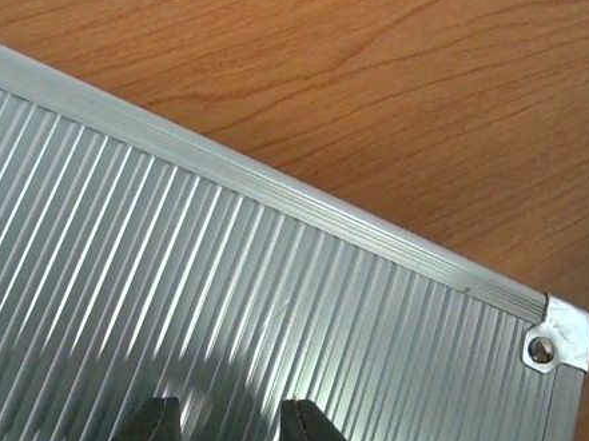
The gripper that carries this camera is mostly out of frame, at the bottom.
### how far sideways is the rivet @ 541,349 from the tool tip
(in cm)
Looks like 7.5 cm right.

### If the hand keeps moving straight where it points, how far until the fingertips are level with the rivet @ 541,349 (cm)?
3.1 cm forward.

